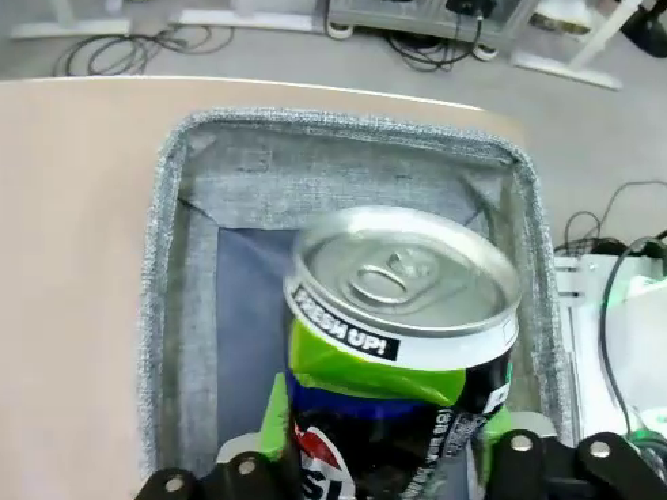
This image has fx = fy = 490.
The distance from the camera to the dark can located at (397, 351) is 3.7 inches.
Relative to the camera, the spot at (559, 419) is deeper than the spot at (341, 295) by 5.7 inches.
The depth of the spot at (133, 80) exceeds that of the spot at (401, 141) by 2.4 inches.
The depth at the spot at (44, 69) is 48.9 inches.
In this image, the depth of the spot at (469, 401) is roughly 3.9 inches.
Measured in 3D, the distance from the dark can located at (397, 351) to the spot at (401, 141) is 8.6 inches.
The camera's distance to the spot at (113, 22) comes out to 51.6 inches.
